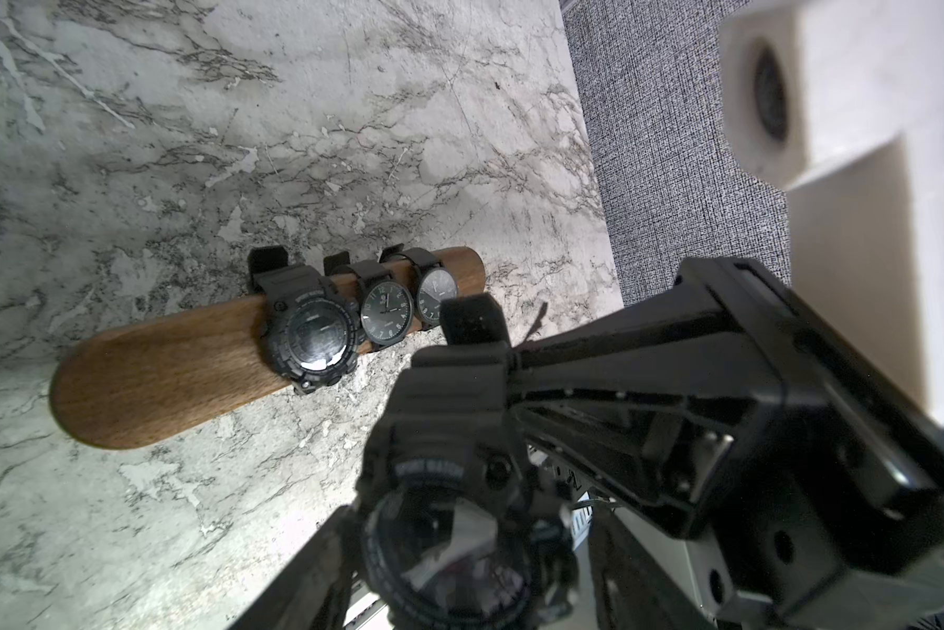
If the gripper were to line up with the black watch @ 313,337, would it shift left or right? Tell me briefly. Left, no doubt.
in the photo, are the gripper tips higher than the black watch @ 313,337 No.
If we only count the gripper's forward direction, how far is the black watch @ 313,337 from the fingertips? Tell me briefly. 98 millimetres from the fingertips.
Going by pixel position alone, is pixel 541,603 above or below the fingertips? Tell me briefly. In the image, pixel 541,603 is below the fingertips.
